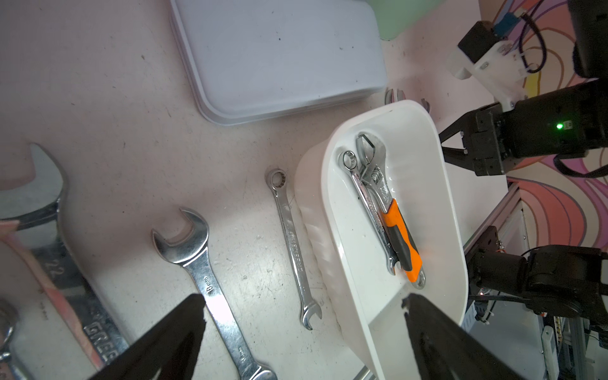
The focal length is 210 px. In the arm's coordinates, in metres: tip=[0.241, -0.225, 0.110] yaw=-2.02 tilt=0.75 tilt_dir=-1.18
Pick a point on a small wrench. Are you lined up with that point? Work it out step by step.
Small wrench: pixel (275, 178)
Where the gripper would land, going straight down: (242, 258)
Error right in the image ≈ 0.028 m
Error up in the image ≈ 0.064 m
Image right, in the arm's axes = (cos(yaw), sin(yaw)) = (cos(-2.02), sin(-2.02)) = (-0.434, -0.901)
Image up, in the arm's axes = (-sin(yaw), cos(yaw)) = (0.901, -0.434)
Move = error right × image right + error up × image up = 0.028 × (-0.434, -0.901) + 0.064 × (0.901, -0.434) = (0.046, -0.053) m
Target = tip + move = (0.241, -0.225) + (0.046, -0.053) = (0.287, -0.278) m
Length of the move = √(0.046² + (-0.053)²) = 0.070 m
Lined up (within 0.02 m)? 0.070 ≥ 0.02, so no
